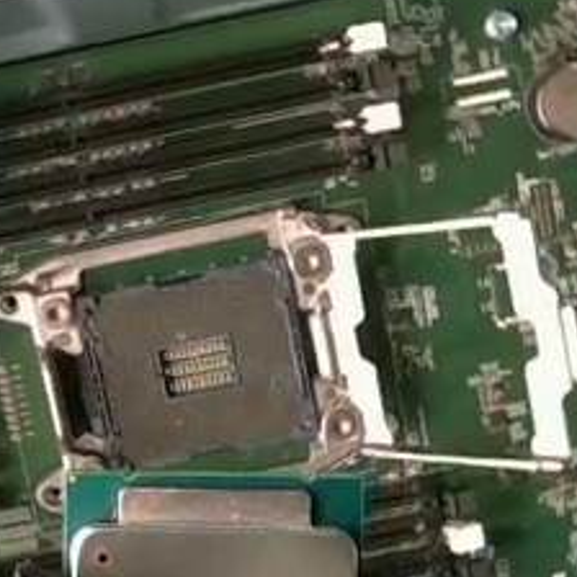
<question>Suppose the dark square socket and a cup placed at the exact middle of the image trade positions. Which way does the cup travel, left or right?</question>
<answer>Left.</answer>
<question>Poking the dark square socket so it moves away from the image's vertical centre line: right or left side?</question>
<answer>Right.</answer>
